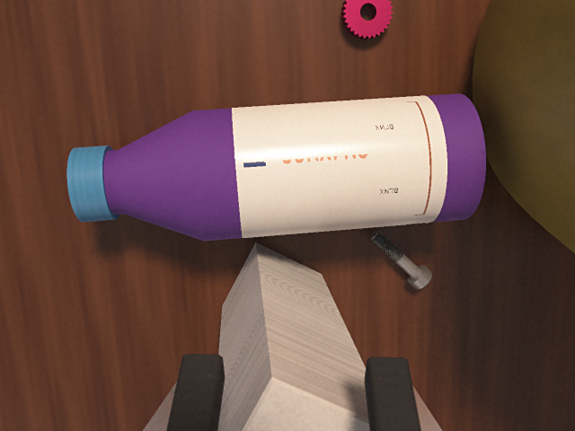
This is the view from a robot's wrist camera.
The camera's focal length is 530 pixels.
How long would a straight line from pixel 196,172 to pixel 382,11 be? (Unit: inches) 4.3 in
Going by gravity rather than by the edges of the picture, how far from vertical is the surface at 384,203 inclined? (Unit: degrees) 62°
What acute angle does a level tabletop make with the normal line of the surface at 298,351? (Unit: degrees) 0°
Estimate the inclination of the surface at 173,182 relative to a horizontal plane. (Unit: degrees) 24°
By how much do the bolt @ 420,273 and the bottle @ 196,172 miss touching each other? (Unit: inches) 0.5 in
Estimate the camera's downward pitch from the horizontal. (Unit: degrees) 76°
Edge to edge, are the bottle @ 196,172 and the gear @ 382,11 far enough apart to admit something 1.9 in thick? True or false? false
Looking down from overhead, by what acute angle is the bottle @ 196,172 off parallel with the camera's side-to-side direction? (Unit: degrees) 4°
